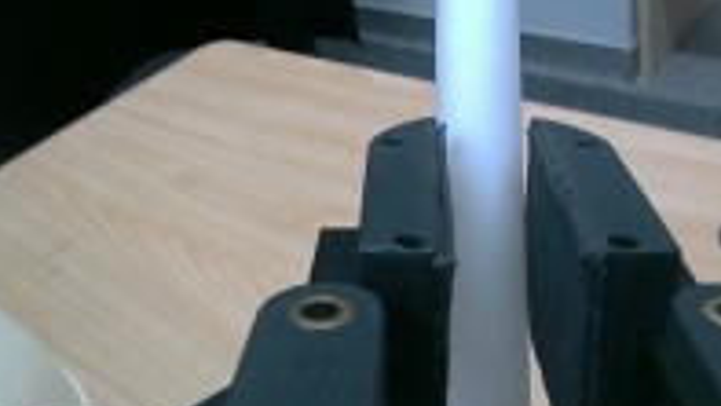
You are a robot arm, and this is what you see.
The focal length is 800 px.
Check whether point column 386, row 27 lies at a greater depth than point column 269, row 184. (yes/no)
yes
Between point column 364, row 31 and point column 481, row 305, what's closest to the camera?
point column 481, row 305
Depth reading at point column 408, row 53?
1.91 m
